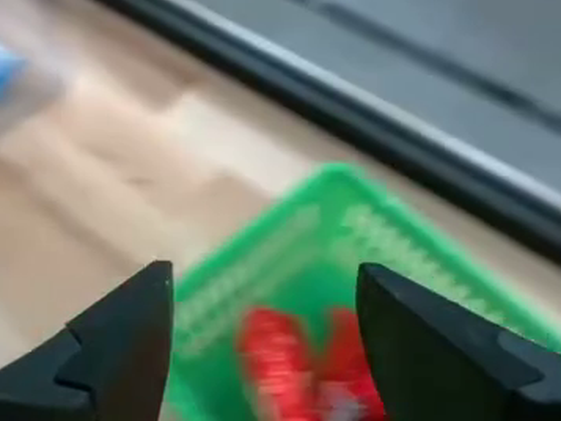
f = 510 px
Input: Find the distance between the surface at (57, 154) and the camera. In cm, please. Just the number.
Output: 27.4
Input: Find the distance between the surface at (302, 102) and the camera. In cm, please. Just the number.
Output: 28.8
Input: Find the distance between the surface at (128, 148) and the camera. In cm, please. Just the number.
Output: 27.9
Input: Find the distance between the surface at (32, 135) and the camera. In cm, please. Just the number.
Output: 28.0
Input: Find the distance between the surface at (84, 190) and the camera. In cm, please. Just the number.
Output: 26.3
